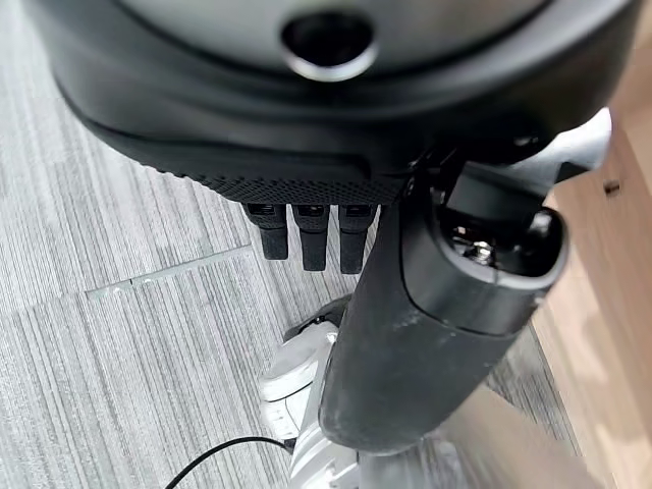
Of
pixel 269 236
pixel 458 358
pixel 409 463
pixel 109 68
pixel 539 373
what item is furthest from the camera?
pixel 539 373

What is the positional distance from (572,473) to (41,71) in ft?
3.100

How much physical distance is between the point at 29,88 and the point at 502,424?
910 mm

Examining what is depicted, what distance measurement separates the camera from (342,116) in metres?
0.053

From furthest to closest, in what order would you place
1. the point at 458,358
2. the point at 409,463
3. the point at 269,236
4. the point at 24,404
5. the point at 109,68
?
the point at 24,404 > the point at 269,236 > the point at 409,463 > the point at 458,358 > the point at 109,68

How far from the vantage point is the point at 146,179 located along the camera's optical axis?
1.959 ft

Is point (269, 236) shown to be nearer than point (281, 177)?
No

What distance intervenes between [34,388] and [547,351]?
982 millimetres

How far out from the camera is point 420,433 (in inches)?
3.59

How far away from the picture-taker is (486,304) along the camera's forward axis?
0.060 m

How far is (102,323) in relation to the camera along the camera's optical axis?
562 millimetres

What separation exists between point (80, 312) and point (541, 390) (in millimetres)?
919

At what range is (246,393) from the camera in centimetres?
57.8

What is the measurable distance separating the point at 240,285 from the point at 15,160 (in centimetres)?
48.3

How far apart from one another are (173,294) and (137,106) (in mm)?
603

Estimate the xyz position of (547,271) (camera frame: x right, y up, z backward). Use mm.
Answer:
(39, -3, -58)

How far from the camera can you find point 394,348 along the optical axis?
75 millimetres

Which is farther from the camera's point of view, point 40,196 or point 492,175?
point 40,196

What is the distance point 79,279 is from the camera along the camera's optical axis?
22.26 inches

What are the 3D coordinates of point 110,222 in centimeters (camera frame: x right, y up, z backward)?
(-42.8, 6.4, -58.2)

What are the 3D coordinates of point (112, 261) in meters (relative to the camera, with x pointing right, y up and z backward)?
(-0.419, -0.008, -0.575)

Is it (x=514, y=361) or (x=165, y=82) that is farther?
(x=514, y=361)

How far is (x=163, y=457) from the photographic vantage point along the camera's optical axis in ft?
1.805
